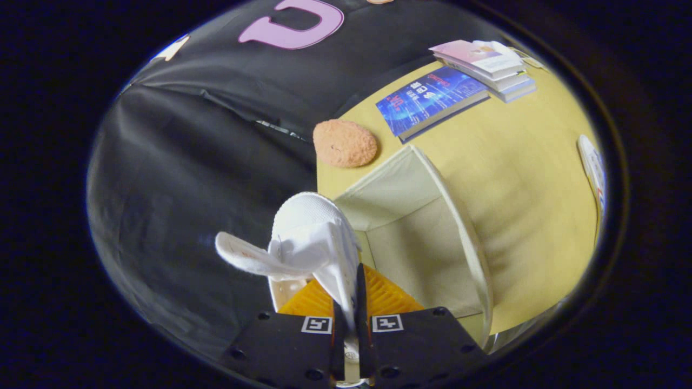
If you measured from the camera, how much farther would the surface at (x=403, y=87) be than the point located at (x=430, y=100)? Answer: 2.7 inches
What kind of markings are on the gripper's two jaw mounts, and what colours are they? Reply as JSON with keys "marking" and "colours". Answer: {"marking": "square fiducial-style tags", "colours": ["black", "white"]}
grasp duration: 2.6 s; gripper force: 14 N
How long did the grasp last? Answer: 2.6 s
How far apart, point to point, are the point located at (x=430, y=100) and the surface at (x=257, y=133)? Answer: 25.4 inches
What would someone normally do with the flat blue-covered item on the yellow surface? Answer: Read it
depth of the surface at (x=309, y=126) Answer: 29.0 inches
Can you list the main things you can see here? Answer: Books, an open beige fabric bin, a white cloth item, an orange-brown lumpy object, a gripper
